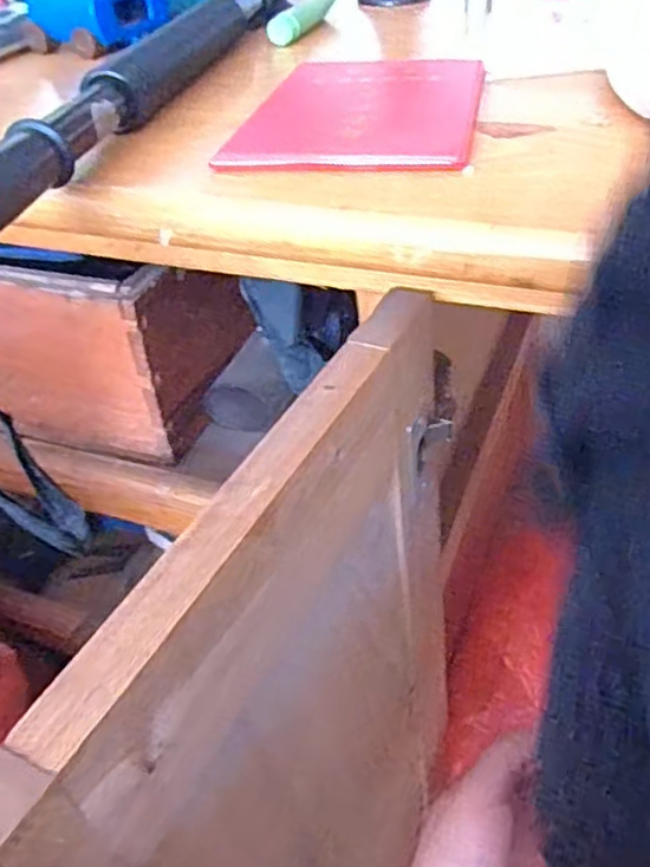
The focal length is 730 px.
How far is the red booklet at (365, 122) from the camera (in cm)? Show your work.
Edge pixels: (217, 151), (472, 150)
Actual size ≈ 14.5 cm
Size in the image = √((472 − 217)² + (151 − 150)²) = 255 px
Depth = focal length × actual size / size in the image = 730 × 14.5 / 255 = 41.5 cm
